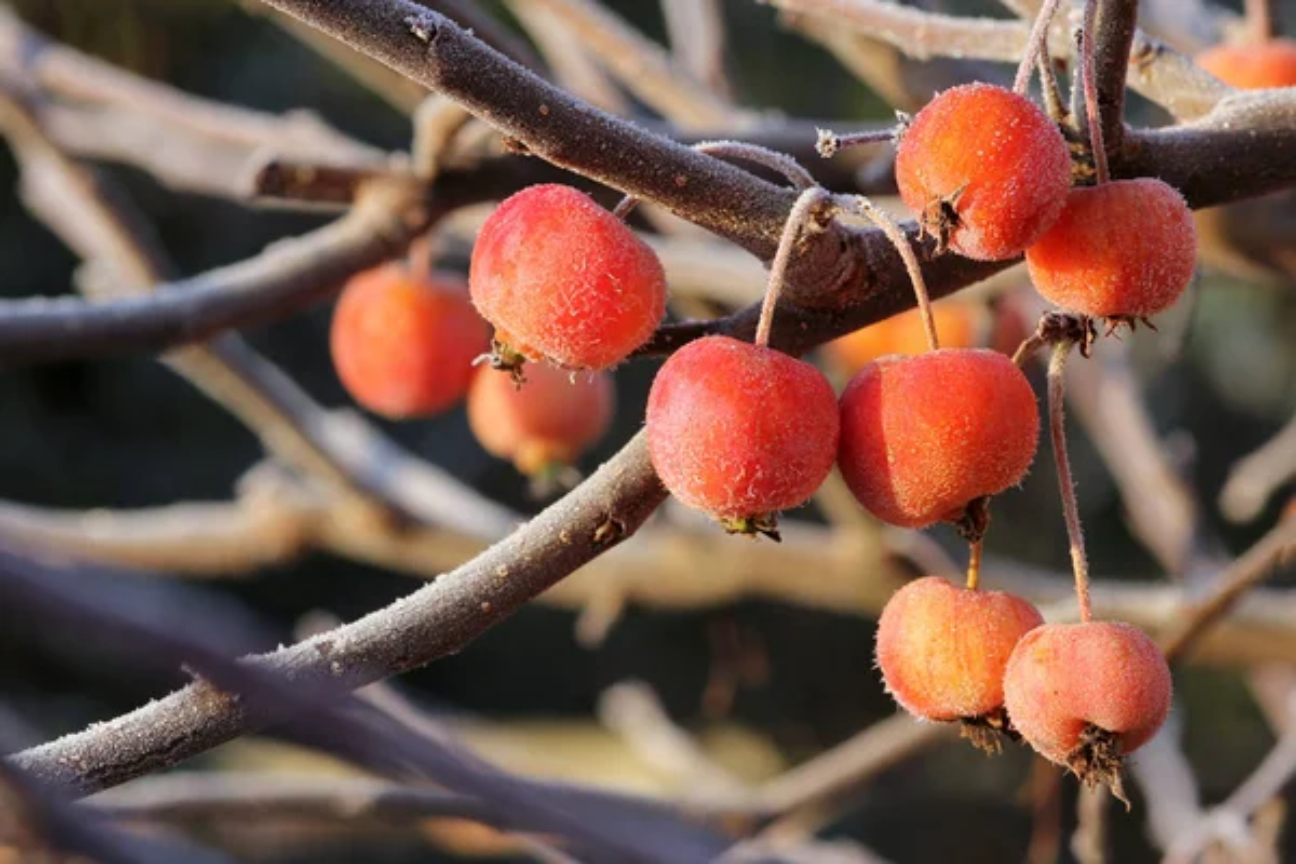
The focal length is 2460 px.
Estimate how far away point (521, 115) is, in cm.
29.4
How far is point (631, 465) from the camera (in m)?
0.32
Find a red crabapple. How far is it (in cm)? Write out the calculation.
Pixel: (936, 433)
Edge pixels: (841, 469), (1033, 394)
Apparent span = sqrt((1033 - 841)**2 + (469 - 394)**2) = 206 px
Actual span ~ 2.6 cm
Depth = focal length * actual span / apparent span = 2460 * 2.6 / 206 = 31.0 cm
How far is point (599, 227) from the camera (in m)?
0.31
